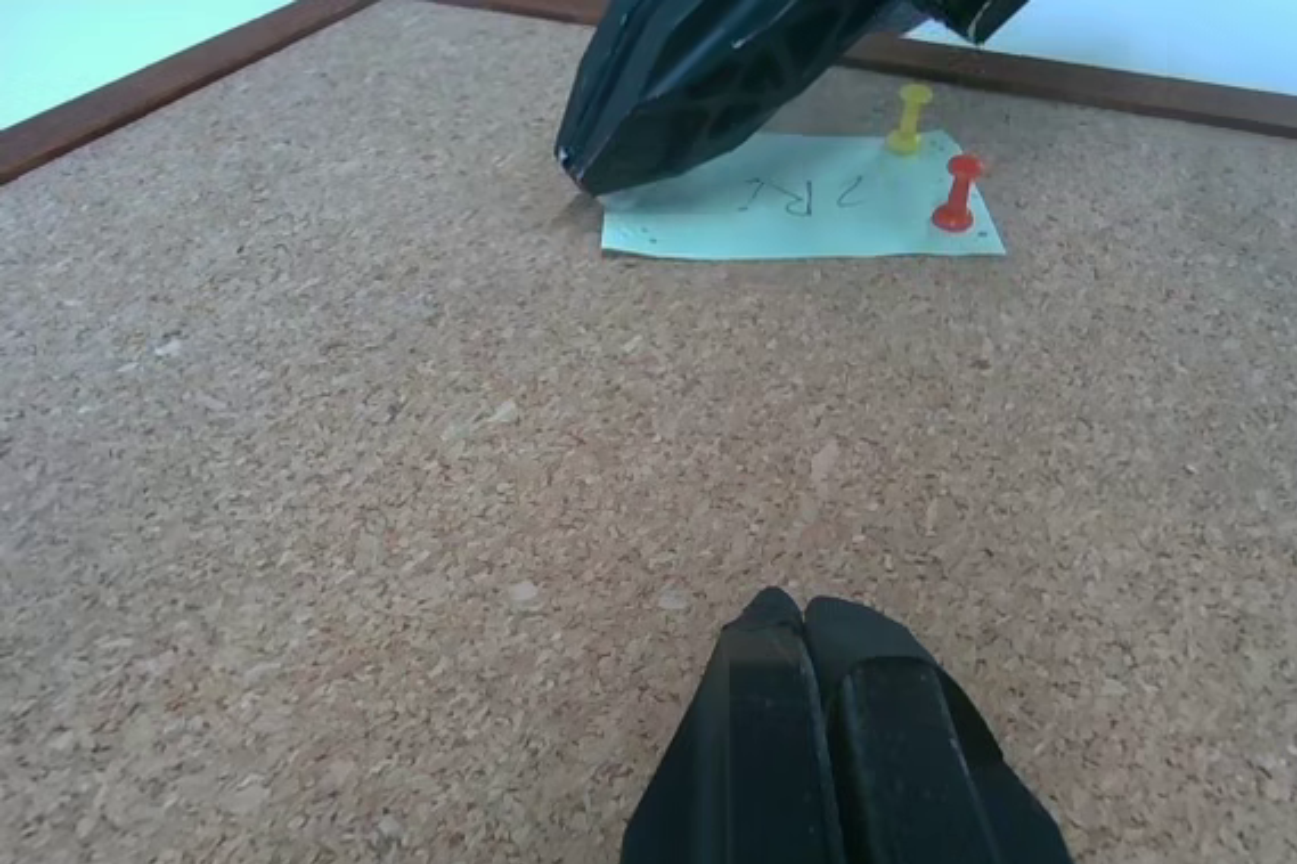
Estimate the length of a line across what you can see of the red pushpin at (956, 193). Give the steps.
True size ≈ 1.4 cm
Edge pixels: (950, 231), (964, 153)
Size in the image = √((964 − 950)² + (231 − 153)²) = 79 px
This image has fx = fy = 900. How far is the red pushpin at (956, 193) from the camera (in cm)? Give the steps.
Depth = focal length × true size ÷ size in the image = 900 × 1.4 ÷ 79 = 15.9 cm
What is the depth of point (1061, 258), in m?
0.17
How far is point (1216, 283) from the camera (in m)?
0.16
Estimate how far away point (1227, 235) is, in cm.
17.1
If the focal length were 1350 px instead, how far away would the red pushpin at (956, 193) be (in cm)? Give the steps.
Depth = focal length × true size ÷ size in the image = 1350 × 1.4 ÷ 79 = 23.9 cm
